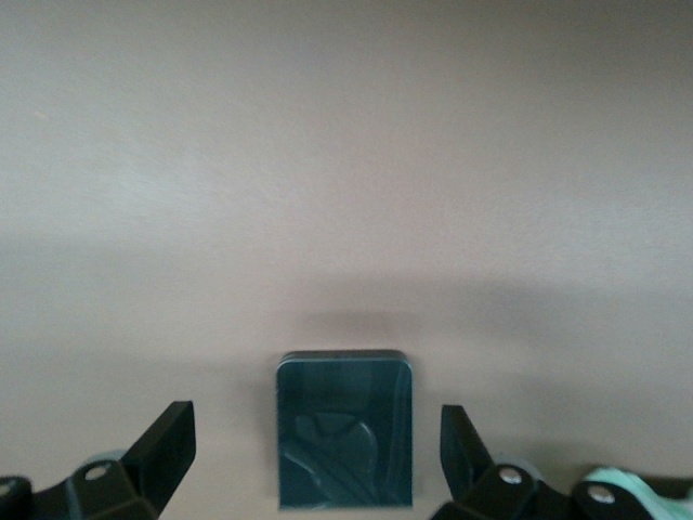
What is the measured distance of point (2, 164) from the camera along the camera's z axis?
225 mm

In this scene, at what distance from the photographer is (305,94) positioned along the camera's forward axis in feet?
0.738

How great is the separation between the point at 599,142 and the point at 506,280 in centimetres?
9.1

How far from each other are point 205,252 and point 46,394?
121 millimetres

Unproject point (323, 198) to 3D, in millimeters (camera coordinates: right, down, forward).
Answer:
(-14, -34, 228)

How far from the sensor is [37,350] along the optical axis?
231 mm

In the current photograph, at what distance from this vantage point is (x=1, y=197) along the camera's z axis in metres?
0.226

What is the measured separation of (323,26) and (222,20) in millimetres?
54

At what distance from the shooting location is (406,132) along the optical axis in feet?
0.744

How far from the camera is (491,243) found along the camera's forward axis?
0.231 m

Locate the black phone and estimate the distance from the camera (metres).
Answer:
(347, 433), 0.219 metres

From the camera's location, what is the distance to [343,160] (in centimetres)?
22.7

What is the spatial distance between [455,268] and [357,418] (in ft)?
0.315

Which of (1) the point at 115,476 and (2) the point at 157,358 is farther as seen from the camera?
(2) the point at 157,358

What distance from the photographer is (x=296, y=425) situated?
0.717 ft

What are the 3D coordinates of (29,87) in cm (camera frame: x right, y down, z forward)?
(-17.2, -9.4, 22.3)

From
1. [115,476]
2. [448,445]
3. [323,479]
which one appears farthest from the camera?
[323,479]

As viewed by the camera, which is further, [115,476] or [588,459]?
[588,459]
